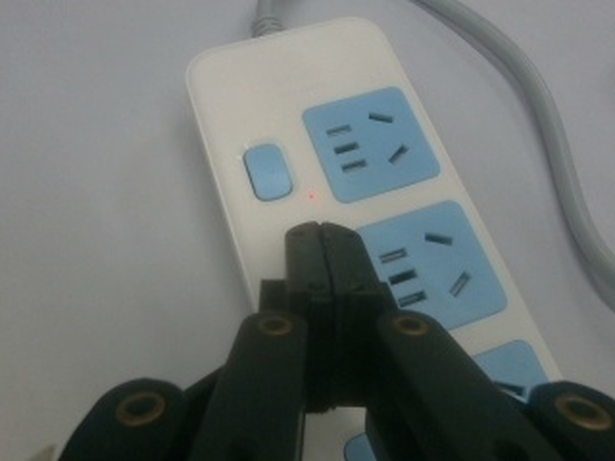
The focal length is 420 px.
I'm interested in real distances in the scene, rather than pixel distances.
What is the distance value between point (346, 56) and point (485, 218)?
7.7cm

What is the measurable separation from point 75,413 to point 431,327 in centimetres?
11.2

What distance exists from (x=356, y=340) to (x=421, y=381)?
21 mm

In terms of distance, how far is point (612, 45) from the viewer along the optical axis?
192mm

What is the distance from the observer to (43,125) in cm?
15.3

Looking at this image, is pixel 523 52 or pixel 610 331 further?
pixel 523 52

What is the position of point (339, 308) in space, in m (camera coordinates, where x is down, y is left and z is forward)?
(0.014, -0.006, 0.076)

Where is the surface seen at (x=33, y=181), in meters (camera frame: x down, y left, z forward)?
(-0.018, 0.100, 0.146)

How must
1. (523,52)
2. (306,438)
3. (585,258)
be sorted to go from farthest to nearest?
1. (523,52)
2. (585,258)
3. (306,438)

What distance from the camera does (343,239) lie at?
9.1 centimetres

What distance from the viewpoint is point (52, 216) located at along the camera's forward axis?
14.2cm

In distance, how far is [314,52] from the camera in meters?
0.14

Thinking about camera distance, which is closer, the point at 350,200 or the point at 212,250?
the point at 350,200

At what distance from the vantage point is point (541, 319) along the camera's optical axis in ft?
0.48

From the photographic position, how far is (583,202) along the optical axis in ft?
0.52

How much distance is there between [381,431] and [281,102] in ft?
0.32

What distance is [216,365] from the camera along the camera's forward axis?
13.1 cm

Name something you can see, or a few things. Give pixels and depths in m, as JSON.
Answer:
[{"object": "blue switch", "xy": [270, 171], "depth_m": 0.123}, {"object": "tiny red light", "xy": [312, 194], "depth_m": 0.122}, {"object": "strip", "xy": [279, 87], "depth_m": 0.134}]
